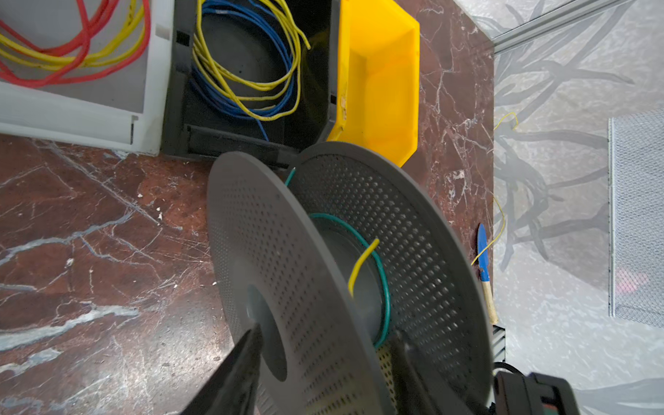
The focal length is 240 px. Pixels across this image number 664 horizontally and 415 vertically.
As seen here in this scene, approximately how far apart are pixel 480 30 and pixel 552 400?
0.714 metres

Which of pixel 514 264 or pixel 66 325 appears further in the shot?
pixel 514 264

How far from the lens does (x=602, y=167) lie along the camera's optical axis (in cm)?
54.9

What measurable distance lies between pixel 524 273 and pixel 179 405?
772mm

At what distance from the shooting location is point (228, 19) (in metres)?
0.224

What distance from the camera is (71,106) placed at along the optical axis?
133 mm

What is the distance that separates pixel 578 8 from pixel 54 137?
2.980ft

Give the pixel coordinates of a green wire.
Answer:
[385, 288]

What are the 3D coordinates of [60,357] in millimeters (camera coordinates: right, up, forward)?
(-186, -96, 162)

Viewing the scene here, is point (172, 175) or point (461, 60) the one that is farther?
point (461, 60)

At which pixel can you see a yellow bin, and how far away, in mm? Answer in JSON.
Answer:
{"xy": [377, 81], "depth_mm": 323}

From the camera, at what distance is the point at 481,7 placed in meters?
0.579

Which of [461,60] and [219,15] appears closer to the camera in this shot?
[219,15]

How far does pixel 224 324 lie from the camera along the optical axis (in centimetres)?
22.9

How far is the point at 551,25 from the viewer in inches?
23.41

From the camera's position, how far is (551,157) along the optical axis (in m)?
0.612

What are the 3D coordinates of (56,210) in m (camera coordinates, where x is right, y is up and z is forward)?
(-0.187, -0.002, 0.160)

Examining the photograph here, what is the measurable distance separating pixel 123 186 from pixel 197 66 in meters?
0.102

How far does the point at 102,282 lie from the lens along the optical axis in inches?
6.90
